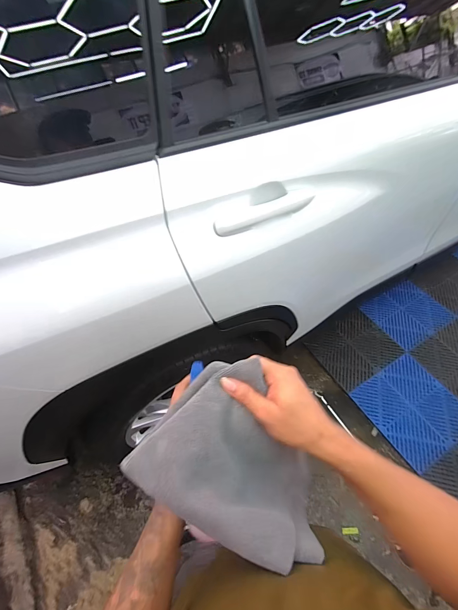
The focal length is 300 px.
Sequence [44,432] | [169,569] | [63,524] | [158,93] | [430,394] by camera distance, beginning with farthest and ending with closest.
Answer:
[430,394] → [63,524] → [44,432] → [158,93] → [169,569]

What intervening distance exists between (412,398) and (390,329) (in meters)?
0.38

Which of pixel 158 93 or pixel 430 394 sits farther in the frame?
pixel 430 394

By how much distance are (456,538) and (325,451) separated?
14.7cm

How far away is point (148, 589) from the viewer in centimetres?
30.1

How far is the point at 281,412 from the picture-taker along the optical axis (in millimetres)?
317

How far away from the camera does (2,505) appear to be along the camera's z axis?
4.043 ft

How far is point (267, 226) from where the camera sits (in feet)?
2.10

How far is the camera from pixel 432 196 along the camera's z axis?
1.00 metres

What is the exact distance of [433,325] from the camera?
1.64m

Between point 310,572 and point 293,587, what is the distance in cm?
2.6

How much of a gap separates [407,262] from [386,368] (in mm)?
603

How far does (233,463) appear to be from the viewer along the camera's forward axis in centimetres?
32.3

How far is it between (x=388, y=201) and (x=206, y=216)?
0.71 metres

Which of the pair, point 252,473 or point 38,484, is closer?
point 252,473

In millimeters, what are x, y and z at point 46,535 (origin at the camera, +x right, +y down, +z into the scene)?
(-735, 929, 1211)

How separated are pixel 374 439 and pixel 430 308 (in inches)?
33.12

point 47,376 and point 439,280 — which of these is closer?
point 47,376

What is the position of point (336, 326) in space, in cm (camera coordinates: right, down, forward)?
(58.2, 11.8, 162.6)

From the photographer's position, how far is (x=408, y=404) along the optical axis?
1428mm

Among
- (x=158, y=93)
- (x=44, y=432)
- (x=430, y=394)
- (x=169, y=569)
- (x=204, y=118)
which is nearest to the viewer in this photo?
(x=169, y=569)

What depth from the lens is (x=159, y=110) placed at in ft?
1.67

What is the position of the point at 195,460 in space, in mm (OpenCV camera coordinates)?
(-33, 154, 296)
